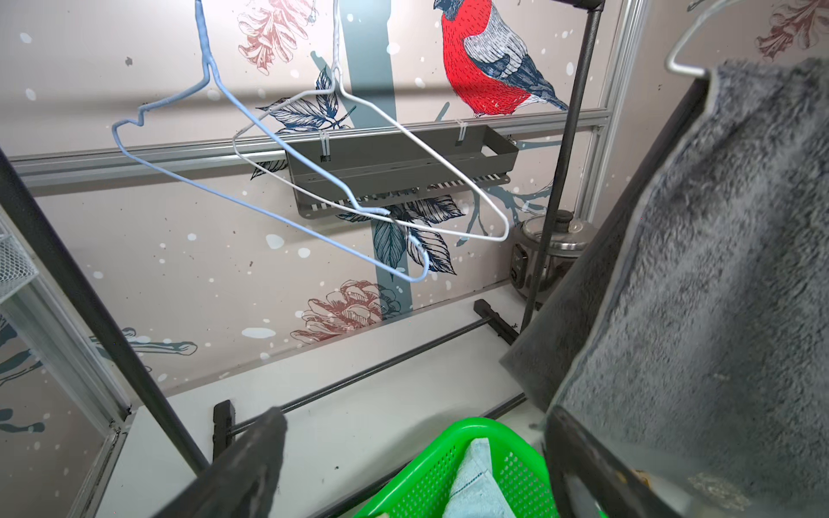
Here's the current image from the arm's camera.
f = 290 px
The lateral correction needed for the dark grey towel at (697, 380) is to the right.
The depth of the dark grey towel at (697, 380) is 236 mm.
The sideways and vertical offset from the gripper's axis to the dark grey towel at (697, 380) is 231 mm right and 105 mm down.
